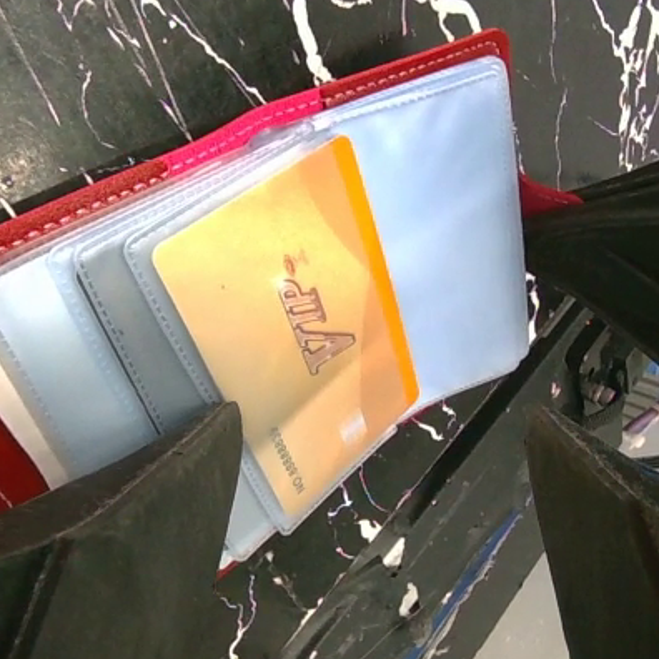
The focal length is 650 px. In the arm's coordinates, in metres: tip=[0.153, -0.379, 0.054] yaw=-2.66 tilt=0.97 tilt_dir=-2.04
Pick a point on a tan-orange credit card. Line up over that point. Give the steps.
Tan-orange credit card: pixel (297, 328)
Spot straight below the gripper: (310, 389)
Offset right in the picture ≈ -0.004 m
Offset up in the picture ≈ 0.018 m
Picture right, in the arm's axes = (cos(yaw), sin(yaw)) = (cos(-2.66), sin(-2.66)) = (-0.886, -0.463)
Picture up, in the arm's axes = (-sin(yaw), cos(yaw)) = (0.463, -0.886)
Move = offset right * picture right + offset up * picture up = -0.004 * (-0.886, -0.463) + 0.018 * (0.463, -0.886) = (0.012, -0.014) m
Goal = tip + move = (0.153, -0.379) + (0.012, -0.014) = (0.165, -0.393) m
Length of the move = sqrt(0.012^2 + (-0.014)^2) = 0.018 m
Lined up already (within 0.02 m)? 0.018 < 0.02, so yes
